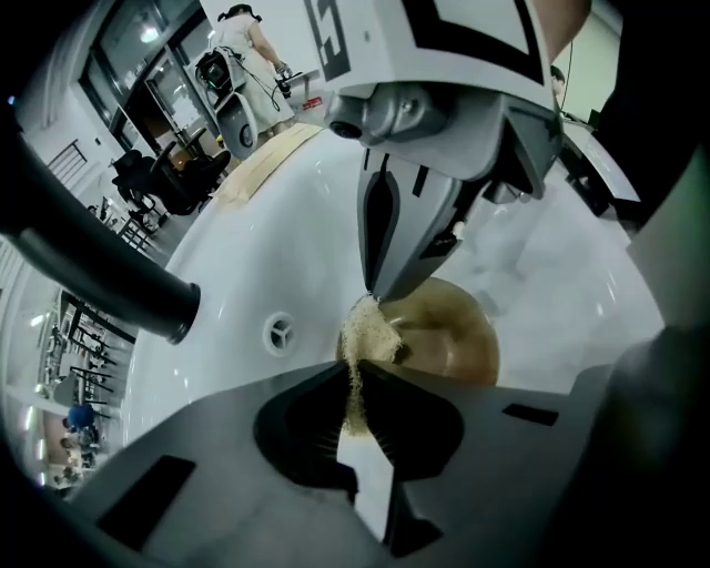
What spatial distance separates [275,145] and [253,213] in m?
0.12

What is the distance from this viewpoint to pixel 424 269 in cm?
9.1

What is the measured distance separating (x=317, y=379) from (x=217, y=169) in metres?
1.57

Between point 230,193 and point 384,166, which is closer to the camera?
point 384,166

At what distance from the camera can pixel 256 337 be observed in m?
0.09

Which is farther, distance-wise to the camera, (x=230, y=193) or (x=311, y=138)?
(x=311, y=138)

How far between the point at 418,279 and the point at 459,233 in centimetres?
3.6

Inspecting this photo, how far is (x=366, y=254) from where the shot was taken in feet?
0.42

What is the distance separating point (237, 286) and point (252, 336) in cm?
3.6

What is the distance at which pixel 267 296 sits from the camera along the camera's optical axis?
10.9 centimetres

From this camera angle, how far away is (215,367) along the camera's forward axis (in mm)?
77

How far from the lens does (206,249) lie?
11.8 cm

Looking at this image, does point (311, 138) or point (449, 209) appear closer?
point (449, 209)

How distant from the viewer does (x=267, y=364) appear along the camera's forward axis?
91mm

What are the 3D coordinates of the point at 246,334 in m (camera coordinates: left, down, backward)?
(0.065, 0.033, -0.091)

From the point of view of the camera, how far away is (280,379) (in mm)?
74

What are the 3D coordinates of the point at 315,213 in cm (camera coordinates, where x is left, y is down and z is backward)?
(3.3, -6.1, -14.5)

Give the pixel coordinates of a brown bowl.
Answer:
(449,338)
